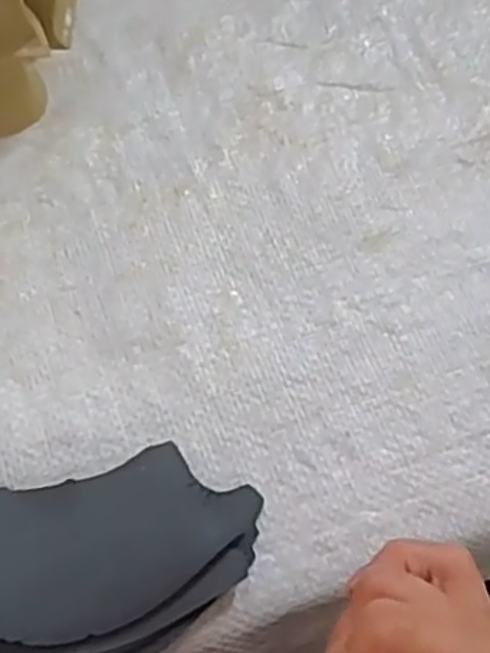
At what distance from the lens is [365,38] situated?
0.410 meters

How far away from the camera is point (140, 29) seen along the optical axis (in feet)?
1.312

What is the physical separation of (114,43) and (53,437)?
201 mm

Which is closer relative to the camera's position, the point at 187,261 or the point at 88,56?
the point at 187,261

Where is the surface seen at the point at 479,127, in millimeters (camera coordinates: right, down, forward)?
(113, -97, 391)

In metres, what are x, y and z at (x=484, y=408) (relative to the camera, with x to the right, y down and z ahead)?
(0.099, 0.034, 0.338)

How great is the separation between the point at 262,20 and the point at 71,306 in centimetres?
18.3

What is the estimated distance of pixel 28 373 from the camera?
1.076 ft

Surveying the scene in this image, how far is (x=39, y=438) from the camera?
1.041 ft

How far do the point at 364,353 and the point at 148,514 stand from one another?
0.115 meters

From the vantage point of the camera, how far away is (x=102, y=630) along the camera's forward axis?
0.276 metres

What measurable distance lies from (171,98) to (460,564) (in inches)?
9.76

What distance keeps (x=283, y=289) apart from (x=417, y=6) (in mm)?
180

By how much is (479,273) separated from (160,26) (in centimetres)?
19.9

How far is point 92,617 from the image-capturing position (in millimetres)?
276

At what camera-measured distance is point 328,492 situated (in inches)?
12.54

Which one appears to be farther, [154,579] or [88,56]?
[88,56]

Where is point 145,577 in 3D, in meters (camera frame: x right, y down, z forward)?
(-0.035, 0.088, 0.283)

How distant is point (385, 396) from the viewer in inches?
13.24

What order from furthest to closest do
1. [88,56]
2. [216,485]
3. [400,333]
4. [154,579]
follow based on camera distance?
1. [88,56]
2. [400,333]
3. [216,485]
4. [154,579]

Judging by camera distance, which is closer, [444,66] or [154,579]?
[154,579]

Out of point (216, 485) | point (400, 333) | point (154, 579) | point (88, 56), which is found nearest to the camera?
point (154, 579)

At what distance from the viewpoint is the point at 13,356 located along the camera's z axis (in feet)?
1.083
